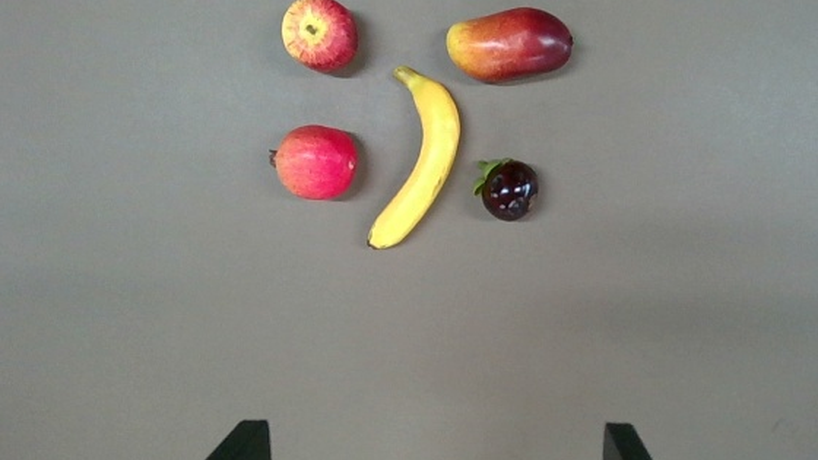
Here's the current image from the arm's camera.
(1) If you had to nudge the banana into the gripper's reach, which direction, left or right, in the camera frame would you nudge it?
1) left
2) right
Solution: 2) right
(2) Were the banana moved across to the gripper's other side, would it appear left of the gripper in the image?
1) yes
2) no
Solution: 2) no
